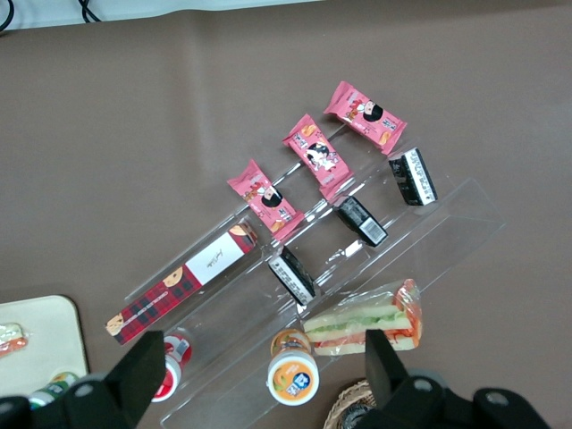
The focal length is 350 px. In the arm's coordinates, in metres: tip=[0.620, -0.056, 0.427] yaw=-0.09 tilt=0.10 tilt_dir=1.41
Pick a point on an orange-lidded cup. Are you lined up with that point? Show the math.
Orange-lidded cup: pixel (293, 374)
Spot straight below the gripper: (283, 246)
Offset right in the picture ≈ 0.010 m
Offset up in the picture ≈ -0.123 m
Picture right, in the arm's axes = (cos(yaw), sin(yaw)) = (cos(-0.09), sin(-0.09)) = (0.996, -0.090)
Picture up, in the arm's axes = (-sin(yaw), cos(yaw)) = (0.090, 0.996)
Move = offset right × picture right + offset up × picture up = 0.010 × (0.996, -0.090) + (-0.123) × (0.090, 0.996) = (-0.001, -0.123) m
New position = tip + move = (0.620, -0.056) + (-0.001, -0.123) = (0.619, -0.179) m
Distance to move = √((-0.001)² + (-0.123)²) = 0.123 m
Lined up (within 0.02 m)? 0.123 ≥ 0.02, so no
